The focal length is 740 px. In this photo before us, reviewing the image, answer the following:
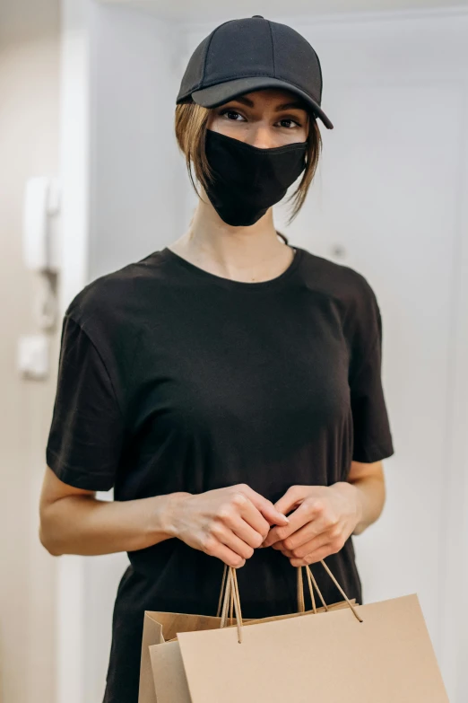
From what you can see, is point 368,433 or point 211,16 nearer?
point 368,433

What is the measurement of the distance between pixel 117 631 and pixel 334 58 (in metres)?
1.26

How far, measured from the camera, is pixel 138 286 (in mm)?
1049

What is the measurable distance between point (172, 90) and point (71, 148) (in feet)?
1.04

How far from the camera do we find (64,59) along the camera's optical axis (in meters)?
1.58

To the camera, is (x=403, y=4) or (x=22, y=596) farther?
(x=22, y=596)

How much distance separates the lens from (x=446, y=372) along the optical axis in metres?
1.65

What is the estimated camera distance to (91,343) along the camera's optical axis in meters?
1.01

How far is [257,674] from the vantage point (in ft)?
2.76

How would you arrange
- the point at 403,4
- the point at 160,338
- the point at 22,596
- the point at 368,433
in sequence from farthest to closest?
the point at 22,596, the point at 403,4, the point at 368,433, the point at 160,338

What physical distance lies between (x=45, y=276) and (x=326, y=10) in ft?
2.79

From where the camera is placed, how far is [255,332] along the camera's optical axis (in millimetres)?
1043

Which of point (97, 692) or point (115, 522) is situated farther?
point (97, 692)

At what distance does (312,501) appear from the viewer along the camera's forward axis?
0.97 metres

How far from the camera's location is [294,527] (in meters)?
0.96

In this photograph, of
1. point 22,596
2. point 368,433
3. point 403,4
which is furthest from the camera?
point 22,596

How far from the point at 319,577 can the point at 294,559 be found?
102mm

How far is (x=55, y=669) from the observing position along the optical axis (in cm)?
179

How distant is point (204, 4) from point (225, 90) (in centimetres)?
77

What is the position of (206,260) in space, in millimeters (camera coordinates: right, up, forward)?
(-40, 133, 1089)

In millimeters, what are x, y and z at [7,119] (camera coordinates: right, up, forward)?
(-540, 552, 1766)

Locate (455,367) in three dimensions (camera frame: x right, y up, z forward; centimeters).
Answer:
(49, -4, 164)

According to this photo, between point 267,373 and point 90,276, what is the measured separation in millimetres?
718
